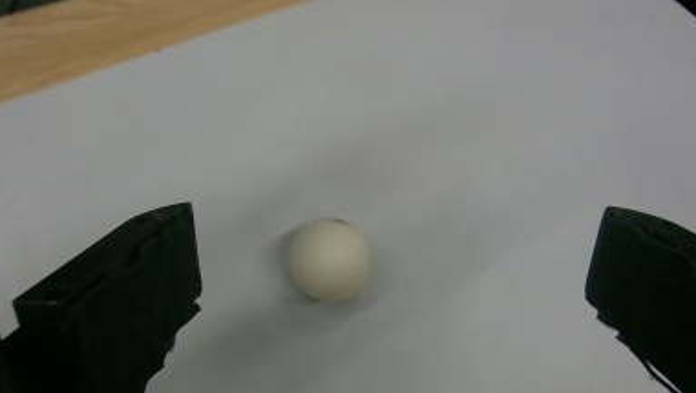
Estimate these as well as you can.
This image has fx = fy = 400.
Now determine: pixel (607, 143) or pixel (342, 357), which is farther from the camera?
pixel (607, 143)
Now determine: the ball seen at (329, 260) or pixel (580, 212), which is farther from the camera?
pixel (580, 212)
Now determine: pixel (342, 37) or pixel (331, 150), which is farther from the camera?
pixel (342, 37)
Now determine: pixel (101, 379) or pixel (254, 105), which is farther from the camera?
pixel (254, 105)
